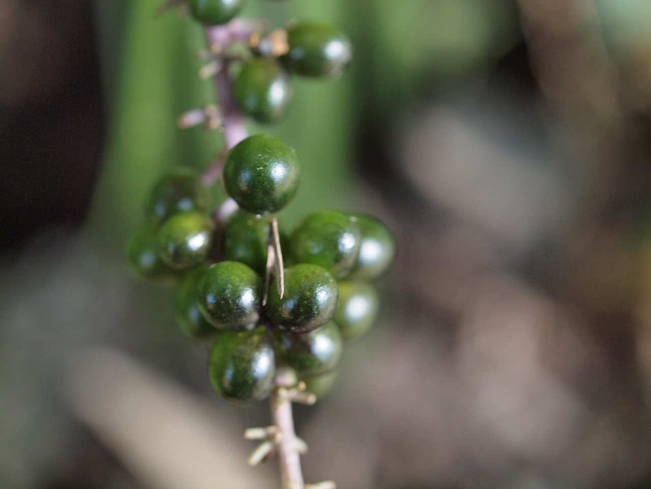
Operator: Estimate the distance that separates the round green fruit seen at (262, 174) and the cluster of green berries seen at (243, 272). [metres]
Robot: 0.011 metres
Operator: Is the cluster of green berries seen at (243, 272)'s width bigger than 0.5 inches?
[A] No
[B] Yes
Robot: B
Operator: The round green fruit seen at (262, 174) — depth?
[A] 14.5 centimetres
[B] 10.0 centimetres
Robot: B
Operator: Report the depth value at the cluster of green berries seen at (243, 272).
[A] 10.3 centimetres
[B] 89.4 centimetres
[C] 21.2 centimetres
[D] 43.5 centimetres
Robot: A
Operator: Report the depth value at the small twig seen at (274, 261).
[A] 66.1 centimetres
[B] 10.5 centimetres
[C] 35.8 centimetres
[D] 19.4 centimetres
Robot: B
